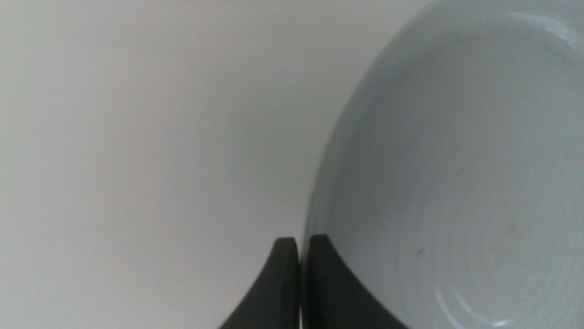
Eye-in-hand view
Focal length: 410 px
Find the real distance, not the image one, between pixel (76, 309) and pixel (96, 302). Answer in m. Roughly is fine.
That's roughly 0.01 meters.
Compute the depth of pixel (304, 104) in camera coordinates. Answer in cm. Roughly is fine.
It's roughly 23 centimeters from the lens.
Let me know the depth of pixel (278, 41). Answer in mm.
Approximately 231 millimeters.
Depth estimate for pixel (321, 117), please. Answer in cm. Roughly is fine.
The camera is 24 centimeters from pixel (321, 117).
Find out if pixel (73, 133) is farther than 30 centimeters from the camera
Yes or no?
No.
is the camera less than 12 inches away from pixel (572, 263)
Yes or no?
Yes.
